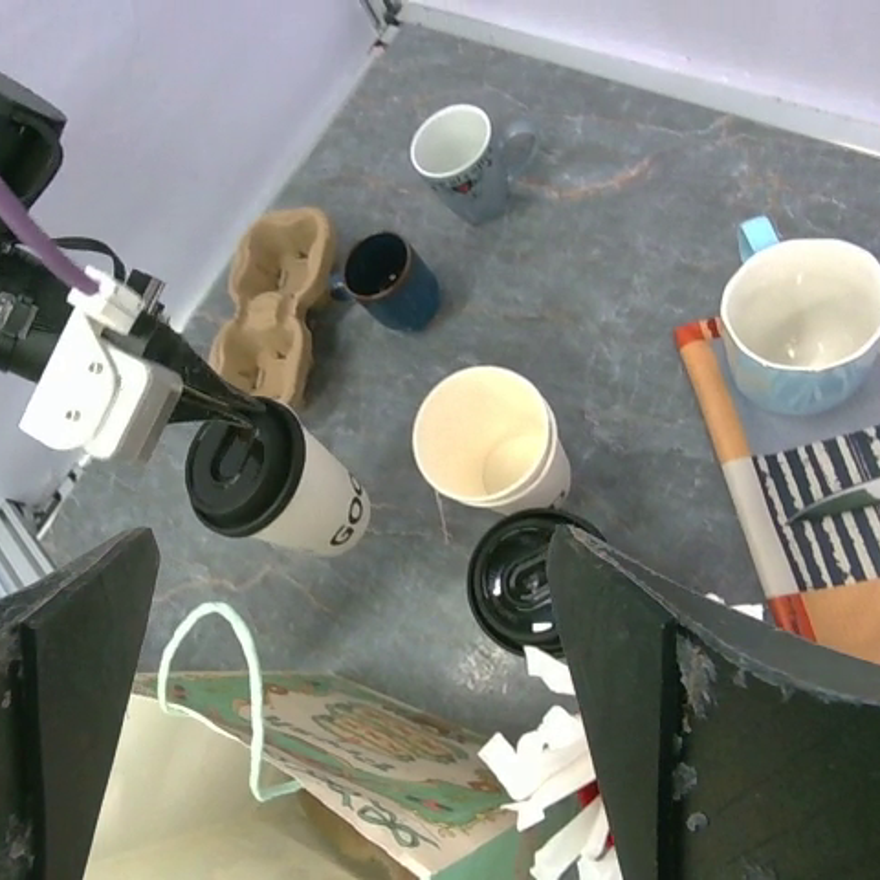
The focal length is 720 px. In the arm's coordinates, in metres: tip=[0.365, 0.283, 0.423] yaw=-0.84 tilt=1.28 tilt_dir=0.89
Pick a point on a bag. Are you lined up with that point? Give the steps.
Bag: pixel (391, 780)
Spot straight below the gripper: (628, 669)
Gap right in the picture: about -0.092 m
Gap up in the picture: about -0.060 m
Picture right, in the arm's axes = (cos(yaw), sin(yaw)) = (cos(-0.84), sin(-0.84)) = (0.667, -0.745)
Picture up, in the arm's axes = (-sin(yaw), cos(yaw)) = (0.745, 0.667)
Move = gap right * picture right + gap up * picture up = -0.092 * (0.667, -0.745) + (-0.060) * (0.745, 0.667) = (-0.106, 0.029) m
Target = tip + move = (0.365, 0.283) + (-0.106, 0.029) = (0.259, 0.312) m
Length of the move = sqrt((-0.106)^2 + 0.029^2) = 0.110 m
Lined up (within 0.02 m)? 0.110 >= 0.02, so no
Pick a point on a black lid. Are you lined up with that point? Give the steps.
Black lid: pixel (244, 472)
Spot straight below the gripper: (628, 669)
Gap right in the picture: about -0.178 m
Gap up in the picture: about 0.107 m
Picture right, in the arm's axes = (cos(yaw), sin(yaw)) = (cos(-0.84), sin(-0.84)) = (0.667, -0.745)
Picture up, in the arm's axes = (-sin(yaw), cos(yaw)) = (0.745, 0.667)
Move = gap right * picture right + gap up * picture up = -0.178 * (0.667, -0.745) + 0.107 * (0.745, 0.667) = (-0.039, 0.204) m
Target = tip + move = (0.365, 0.283) + (-0.039, 0.204) = (0.326, 0.487) m
Length of the move = sqrt((-0.039)^2 + 0.204^2) = 0.208 m
Lined up (within 0.02 m)? 0.208 >= 0.02, so no
